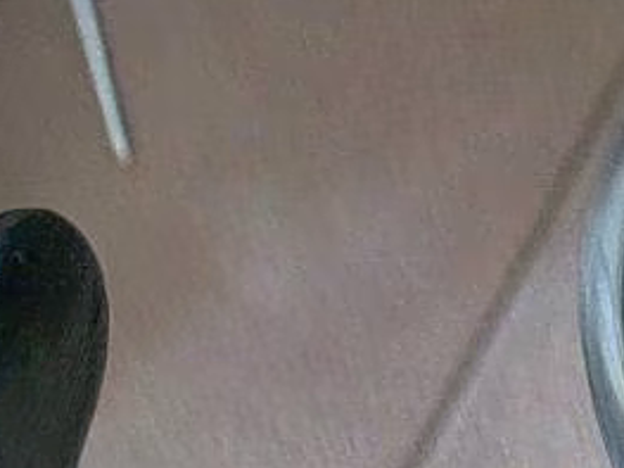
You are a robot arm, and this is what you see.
**From the viewpoint of this shot, is the spot at (x=368, y=214) under 460 millimeters away?**
yes

**At what distance from the camera does the spot at (x=255, y=405) appear in millimeters? Leave out the unit.**
179

**how far away is the spot at (x=259, y=293) from the spot at (x=150, y=24)
I need it in millimeters. Leave out the unit.**
94

**For the log: distance between the spot at (x=368, y=214) and the spot at (x=160, y=77) in millimeters? Leave out the unit.**
72

**I want to know how far the spot at (x=499, y=286) is from the camera. I need it in millimeters. Leave out the unit.**
181

